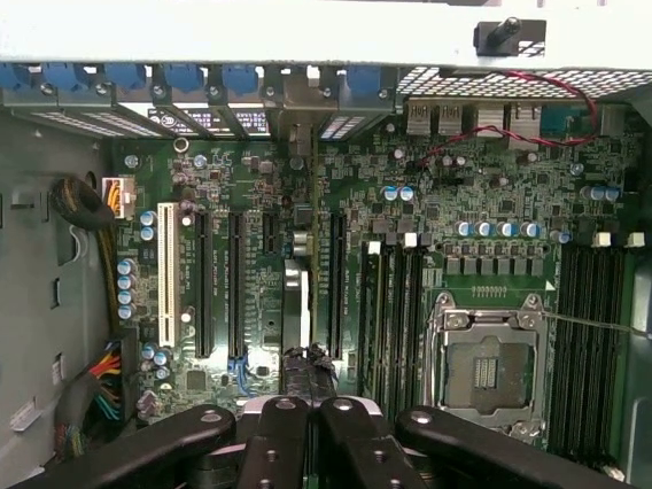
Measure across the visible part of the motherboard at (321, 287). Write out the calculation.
Real size ~ 31.1 cm
Endpoints: (119, 287), (625, 287)
Size in the image = 625 - 119 = 506 px
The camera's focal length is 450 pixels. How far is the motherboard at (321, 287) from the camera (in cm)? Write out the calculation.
Depth = focal length * real size / size in the image = 450 * 31.1 / 506 = 27.7 cm
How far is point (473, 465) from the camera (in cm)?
8.8
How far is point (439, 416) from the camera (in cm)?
10.2
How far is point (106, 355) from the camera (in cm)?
25.1
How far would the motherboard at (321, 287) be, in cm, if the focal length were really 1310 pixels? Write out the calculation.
Depth = focal length * real size / size in the image = 1310 * 31.1 / 506 = 80.5 cm
